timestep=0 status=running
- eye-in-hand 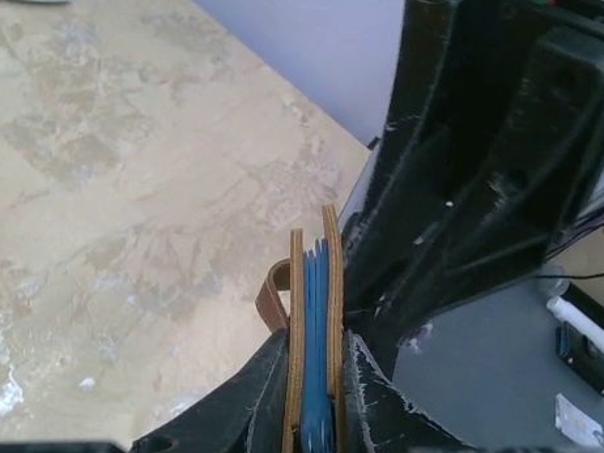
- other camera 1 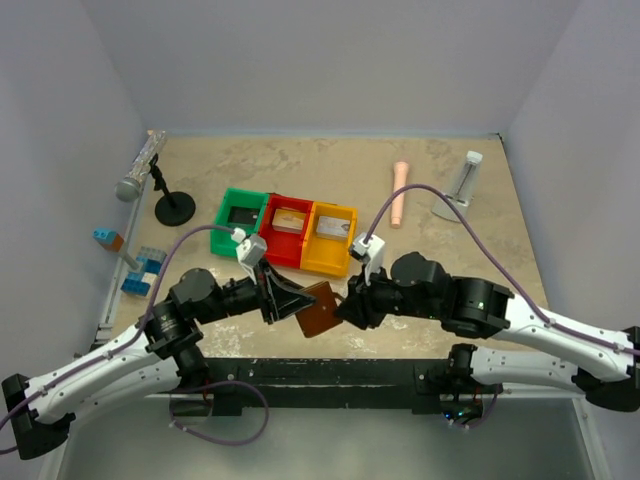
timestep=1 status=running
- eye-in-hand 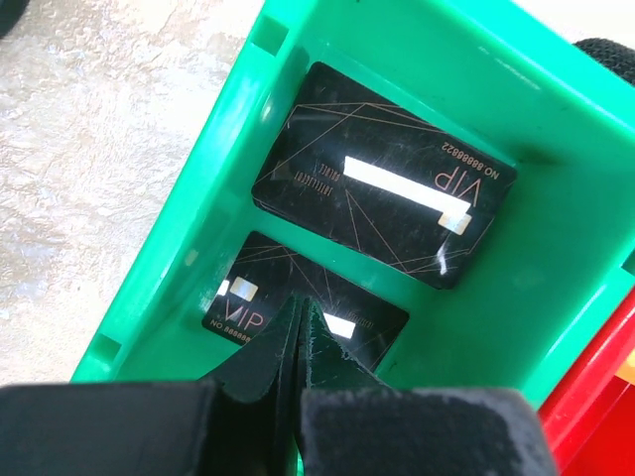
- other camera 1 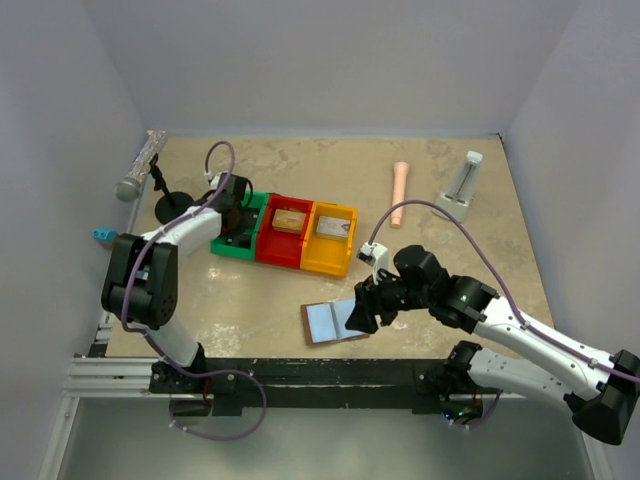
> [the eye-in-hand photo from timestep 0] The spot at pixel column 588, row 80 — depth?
About 135 millimetres.
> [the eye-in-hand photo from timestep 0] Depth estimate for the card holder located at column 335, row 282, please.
130 millimetres.
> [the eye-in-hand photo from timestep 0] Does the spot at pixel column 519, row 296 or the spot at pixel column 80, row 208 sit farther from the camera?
Looks like the spot at pixel column 519, row 296.
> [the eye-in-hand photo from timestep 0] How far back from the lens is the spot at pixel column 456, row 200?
Estimated at 171 millimetres.
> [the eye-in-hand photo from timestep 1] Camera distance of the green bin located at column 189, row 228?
Estimated at 95 millimetres.
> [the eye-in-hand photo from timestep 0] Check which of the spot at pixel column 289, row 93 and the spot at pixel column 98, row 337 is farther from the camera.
The more distant is the spot at pixel column 289, row 93.
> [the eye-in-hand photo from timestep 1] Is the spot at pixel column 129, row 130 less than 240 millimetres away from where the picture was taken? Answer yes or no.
yes
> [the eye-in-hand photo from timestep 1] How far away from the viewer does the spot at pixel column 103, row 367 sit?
Maybe 102 millimetres.
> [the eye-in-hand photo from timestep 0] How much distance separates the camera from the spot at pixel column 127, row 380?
That's 375 millimetres.
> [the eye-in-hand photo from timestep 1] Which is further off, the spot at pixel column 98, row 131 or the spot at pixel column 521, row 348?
It's the spot at pixel column 98, row 131.
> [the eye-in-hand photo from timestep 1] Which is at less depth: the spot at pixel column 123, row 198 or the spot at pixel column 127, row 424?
It's the spot at pixel column 127, row 424.
